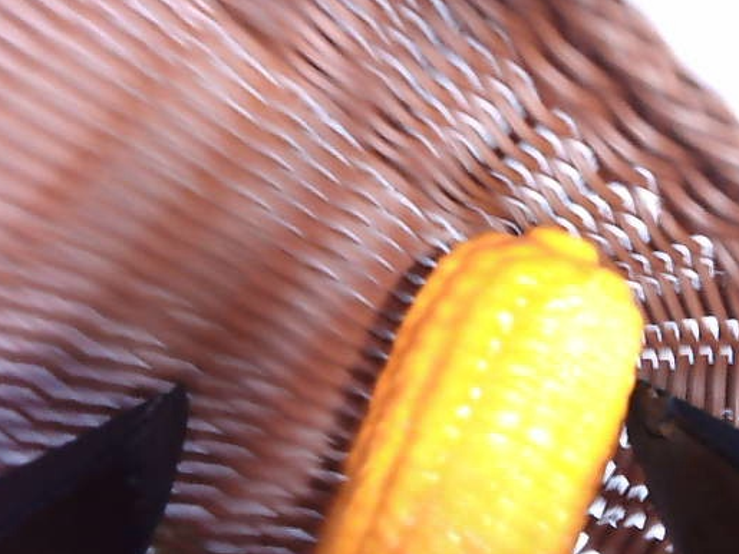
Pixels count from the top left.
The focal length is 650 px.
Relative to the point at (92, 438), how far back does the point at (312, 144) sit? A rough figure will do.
Roughly 32 mm
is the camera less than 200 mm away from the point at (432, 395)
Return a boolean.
True
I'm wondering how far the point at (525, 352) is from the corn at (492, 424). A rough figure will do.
Roughly 11 mm
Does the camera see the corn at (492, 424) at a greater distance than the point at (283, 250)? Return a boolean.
False
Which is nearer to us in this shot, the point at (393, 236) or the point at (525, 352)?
The point at (525, 352)
